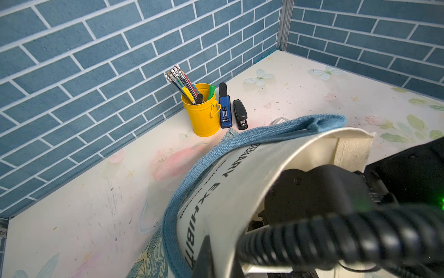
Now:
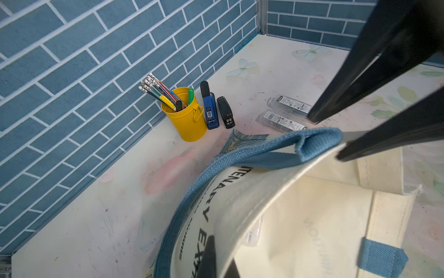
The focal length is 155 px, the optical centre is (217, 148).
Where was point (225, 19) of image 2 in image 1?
[249, 30]
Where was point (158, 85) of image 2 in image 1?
[183, 77]
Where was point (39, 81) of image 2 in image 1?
[73, 54]
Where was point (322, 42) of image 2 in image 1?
[337, 66]
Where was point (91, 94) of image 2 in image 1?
[117, 75]
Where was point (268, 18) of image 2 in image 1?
[288, 37]
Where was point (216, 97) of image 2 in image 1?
[232, 100]
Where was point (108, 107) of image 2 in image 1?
[129, 91]
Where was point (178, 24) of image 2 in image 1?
[207, 27]
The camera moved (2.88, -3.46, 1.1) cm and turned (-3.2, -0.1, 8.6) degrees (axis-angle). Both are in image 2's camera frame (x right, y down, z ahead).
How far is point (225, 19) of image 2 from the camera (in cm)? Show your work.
Match in image 1: (249, 30)
Lens distortion: small, but non-square pixels can throw off triangulation
Estimated depth ~ 57.2 cm
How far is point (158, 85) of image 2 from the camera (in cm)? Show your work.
Match in image 1: (183, 77)
Lens distortion: small
Without the rotation = (183, 77) rotated by (3.2, 0.1, -8.6) degrees = (171, 72)
Disparity in x = 171 - 158 = 13 px
Pixels from centre = 171 - 217 = -46 px
Depth = (focal length * move right - pixels from centre * move ahead) / disparity = (155 * 2.88 - (-46) * 1.1) / 13 = (446.4 - (-50.6)) / 13 = 497 / 13 = 38.2 cm
